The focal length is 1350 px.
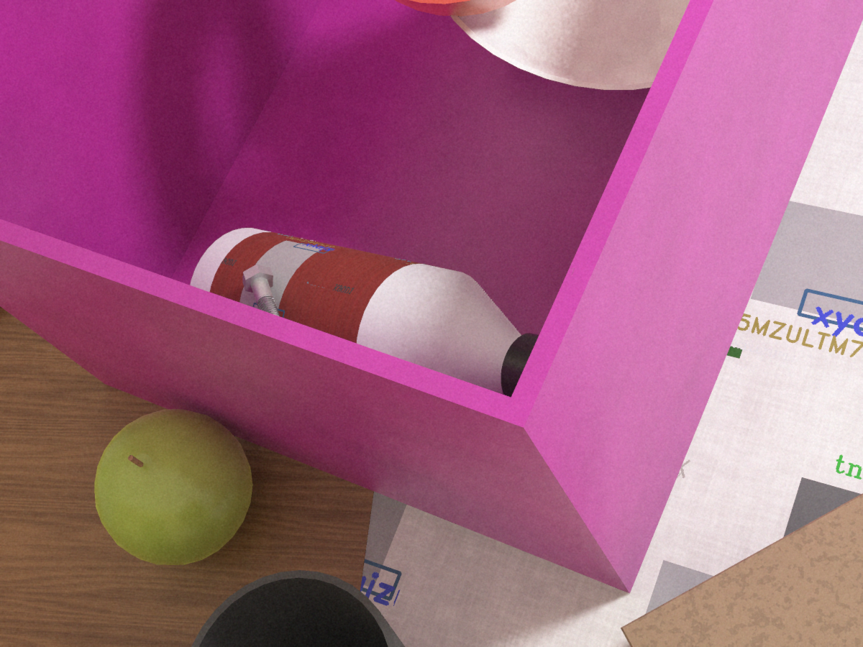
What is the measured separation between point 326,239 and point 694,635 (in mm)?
286

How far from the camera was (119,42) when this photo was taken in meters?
0.634

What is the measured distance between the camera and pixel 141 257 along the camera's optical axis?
697 mm

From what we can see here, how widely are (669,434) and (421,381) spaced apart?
0.189 metres

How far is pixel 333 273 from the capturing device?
0.589 m

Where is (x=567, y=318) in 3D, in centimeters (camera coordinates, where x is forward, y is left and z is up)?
(41.1, -4.2, 0.1)

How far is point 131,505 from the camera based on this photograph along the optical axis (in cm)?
60.6

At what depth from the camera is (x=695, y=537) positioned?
59.6cm

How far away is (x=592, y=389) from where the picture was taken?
45.2 centimetres

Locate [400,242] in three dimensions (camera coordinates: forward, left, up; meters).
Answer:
(0.695, 0.016, 0.042)

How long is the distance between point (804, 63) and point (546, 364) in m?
0.256

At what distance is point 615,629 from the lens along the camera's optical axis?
0.589 meters

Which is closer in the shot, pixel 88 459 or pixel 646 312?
pixel 646 312

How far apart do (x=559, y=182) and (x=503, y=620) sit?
0.222 m

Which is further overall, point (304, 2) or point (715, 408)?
point (304, 2)

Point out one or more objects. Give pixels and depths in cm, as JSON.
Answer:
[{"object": "bolt", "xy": [261, 287], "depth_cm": 59.2}]

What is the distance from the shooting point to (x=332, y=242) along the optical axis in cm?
70.7

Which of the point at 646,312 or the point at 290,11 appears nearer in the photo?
the point at 646,312
